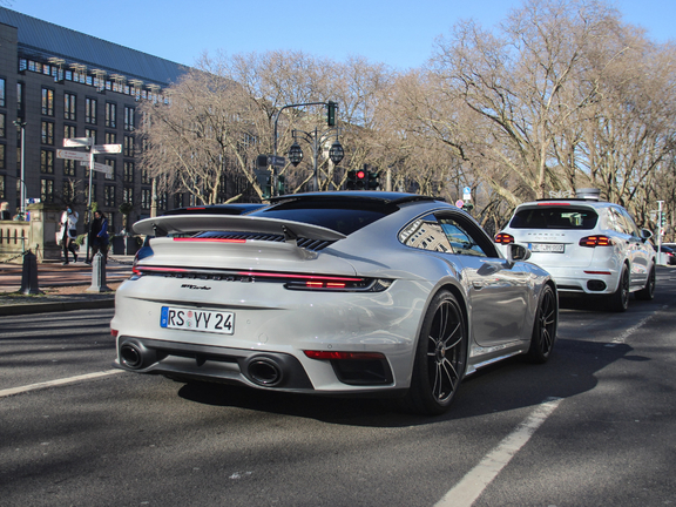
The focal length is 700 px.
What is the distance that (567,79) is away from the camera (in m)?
30.2

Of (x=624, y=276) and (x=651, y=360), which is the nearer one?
(x=651, y=360)

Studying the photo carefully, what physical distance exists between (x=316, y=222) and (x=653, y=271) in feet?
35.4

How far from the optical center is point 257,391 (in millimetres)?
4668

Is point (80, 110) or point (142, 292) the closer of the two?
point (142, 292)

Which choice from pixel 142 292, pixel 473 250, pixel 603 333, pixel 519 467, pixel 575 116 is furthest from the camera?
pixel 575 116

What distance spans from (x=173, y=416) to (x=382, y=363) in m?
1.29

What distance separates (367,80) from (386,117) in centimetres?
1106

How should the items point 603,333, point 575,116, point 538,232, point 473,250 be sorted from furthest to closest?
point 575,116
point 538,232
point 603,333
point 473,250

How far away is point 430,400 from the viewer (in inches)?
159

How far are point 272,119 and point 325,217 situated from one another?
126 ft

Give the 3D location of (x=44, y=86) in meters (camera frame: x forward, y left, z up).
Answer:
(72.86, 30.56, 17.39)

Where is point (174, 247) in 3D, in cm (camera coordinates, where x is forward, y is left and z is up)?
(402, 94, 4)

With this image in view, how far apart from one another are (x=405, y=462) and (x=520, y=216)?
8230mm

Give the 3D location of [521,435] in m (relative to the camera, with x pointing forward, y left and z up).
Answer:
(3.81, -1.01, -1.00)

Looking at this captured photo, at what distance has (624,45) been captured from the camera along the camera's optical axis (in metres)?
30.1

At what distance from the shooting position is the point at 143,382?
4.95 metres

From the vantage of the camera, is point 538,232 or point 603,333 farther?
point 538,232

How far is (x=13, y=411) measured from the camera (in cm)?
407

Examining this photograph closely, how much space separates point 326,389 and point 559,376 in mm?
2717

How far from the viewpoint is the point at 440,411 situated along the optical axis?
4.17 metres

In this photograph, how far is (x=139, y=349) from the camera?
3.91 meters

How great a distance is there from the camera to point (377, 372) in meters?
3.68
